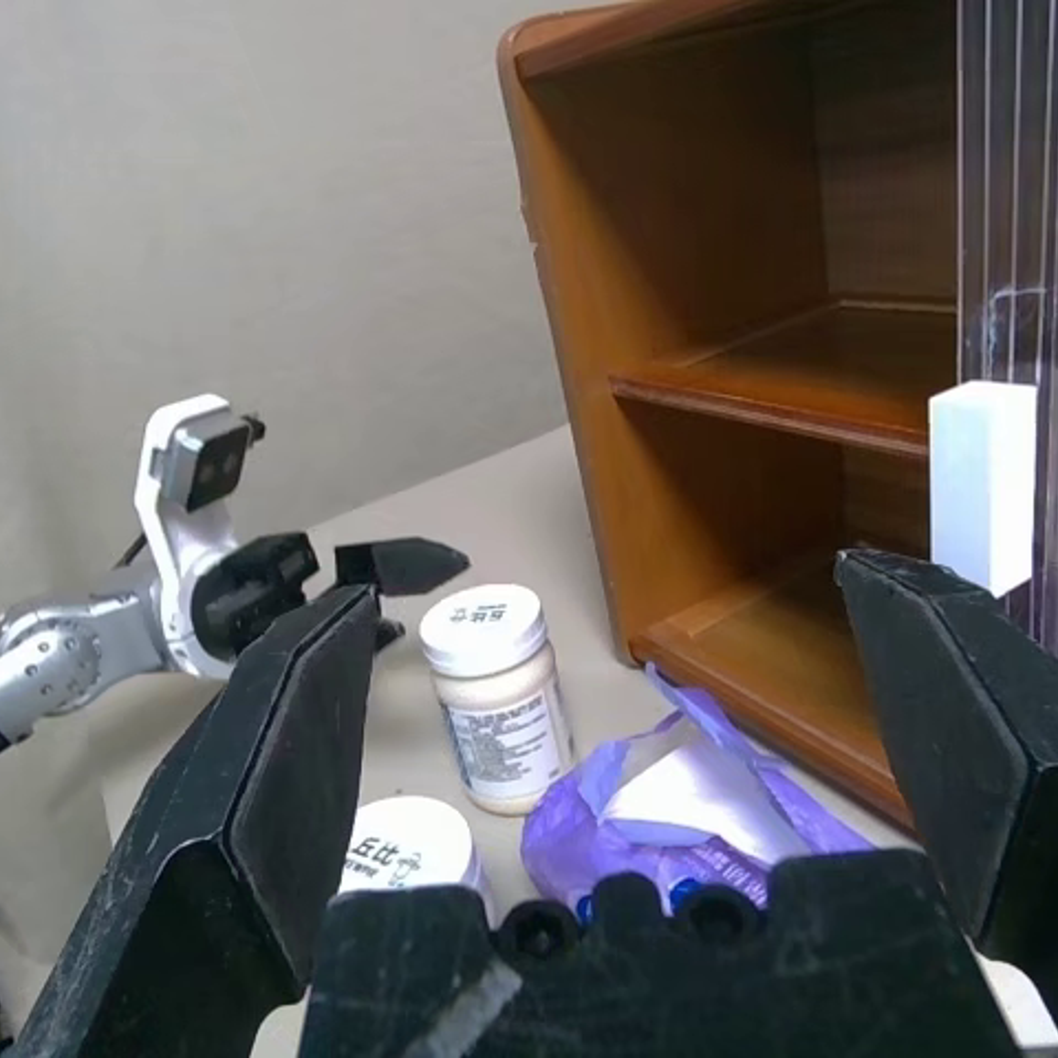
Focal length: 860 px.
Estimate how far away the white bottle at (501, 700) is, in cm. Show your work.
Real size ≈ 5.3 cm
Edge pixels: (445, 715), (556, 686)
Apparent size = √((556 - 445)² + (715 - 686)²) = 115 px
Depth = focal length · real size / apparent size = 860 · 5.3 / 115 = 39.6 cm
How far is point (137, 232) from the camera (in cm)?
80.5
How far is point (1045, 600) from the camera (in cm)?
25.9
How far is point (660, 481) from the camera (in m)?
0.468
